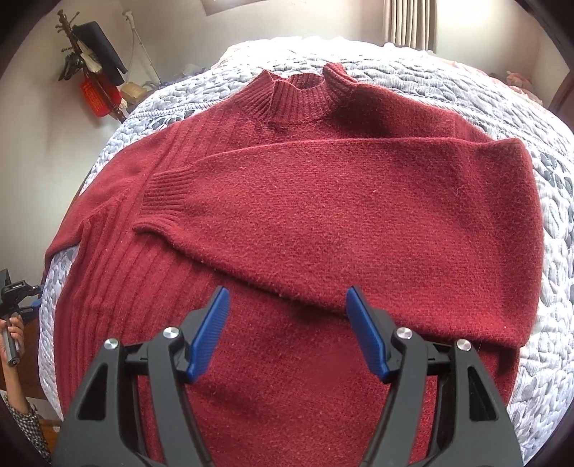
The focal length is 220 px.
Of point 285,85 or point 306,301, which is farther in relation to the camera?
point 285,85

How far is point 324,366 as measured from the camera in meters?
0.117

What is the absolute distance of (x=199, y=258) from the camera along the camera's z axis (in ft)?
0.538

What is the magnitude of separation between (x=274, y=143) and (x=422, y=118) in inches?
5.50

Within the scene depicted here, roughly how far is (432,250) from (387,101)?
0.131m

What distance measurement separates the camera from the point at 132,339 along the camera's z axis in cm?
14.2

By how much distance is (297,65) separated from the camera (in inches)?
9.48

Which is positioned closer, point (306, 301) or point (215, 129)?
point (306, 301)

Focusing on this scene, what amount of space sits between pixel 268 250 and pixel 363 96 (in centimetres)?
15.9

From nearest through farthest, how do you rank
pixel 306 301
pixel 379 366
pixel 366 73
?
pixel 379 366
pixel 306 301
pixel 366 73

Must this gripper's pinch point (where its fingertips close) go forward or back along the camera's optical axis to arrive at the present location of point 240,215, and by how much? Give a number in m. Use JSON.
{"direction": "forward", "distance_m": 0.046}

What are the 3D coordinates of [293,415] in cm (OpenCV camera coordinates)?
(0.3, 11.3, 10.6)

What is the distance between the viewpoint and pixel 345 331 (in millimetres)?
125

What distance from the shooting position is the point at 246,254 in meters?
0.157

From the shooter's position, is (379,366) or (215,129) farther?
(215,129)

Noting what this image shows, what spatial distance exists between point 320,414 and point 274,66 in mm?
398

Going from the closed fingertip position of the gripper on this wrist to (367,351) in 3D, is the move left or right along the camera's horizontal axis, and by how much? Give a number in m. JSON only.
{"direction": "right", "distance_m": 0.033}

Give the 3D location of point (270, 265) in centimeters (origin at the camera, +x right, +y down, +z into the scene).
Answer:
(-1.2, 2.0, 15.1)

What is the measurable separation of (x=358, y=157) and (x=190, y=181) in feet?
0.540

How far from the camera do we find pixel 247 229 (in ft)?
0.549

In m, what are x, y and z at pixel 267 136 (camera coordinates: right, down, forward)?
(-0.021, -0.103, 0.210)

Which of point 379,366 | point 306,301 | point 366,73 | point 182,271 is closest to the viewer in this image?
point 379,366

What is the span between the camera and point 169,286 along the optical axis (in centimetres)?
16.1

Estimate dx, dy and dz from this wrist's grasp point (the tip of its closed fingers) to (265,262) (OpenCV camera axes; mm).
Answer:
(-17, -19, 23)

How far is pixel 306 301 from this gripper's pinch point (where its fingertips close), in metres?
0.013

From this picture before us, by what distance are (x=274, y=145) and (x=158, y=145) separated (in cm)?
19.1

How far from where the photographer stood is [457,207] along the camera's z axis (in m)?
0.129
